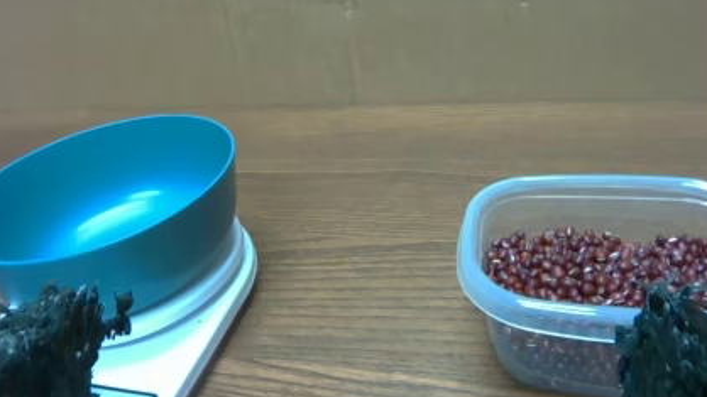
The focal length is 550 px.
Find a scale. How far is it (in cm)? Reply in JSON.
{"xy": [151, 365], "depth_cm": 30.3}
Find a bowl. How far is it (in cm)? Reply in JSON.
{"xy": [102, 215], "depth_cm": 40.7}
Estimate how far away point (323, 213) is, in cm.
45.7
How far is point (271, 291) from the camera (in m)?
0.378
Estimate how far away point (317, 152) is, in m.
0.558
